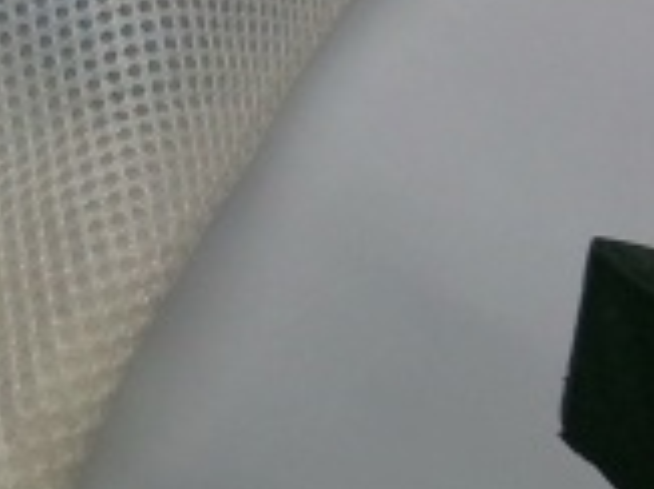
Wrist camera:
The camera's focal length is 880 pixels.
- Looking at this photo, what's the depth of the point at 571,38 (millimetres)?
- Looks like 243 millimetres.
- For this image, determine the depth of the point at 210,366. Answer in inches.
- Approximately 6.1 inches.
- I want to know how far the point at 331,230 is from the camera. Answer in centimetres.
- It's about 18.0 centimetres away.
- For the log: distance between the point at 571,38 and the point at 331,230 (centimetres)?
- Best guess: 10.2 centimetres.
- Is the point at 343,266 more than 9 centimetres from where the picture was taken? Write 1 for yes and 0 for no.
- 1
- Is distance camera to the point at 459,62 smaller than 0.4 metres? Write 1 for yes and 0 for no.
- 1
